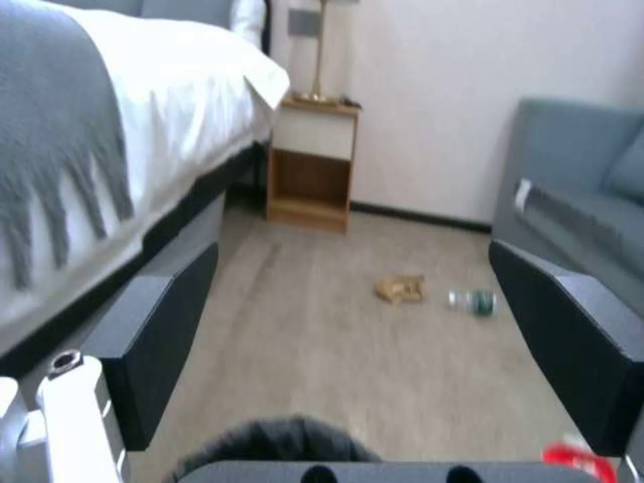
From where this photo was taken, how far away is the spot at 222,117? 94.2 centimetres
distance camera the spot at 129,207 49.1 centimetres
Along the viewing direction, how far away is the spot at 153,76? 59.6 centimetres
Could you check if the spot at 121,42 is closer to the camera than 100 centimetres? yes
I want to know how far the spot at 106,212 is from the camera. 45.3 centimetres
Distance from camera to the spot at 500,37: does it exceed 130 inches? no
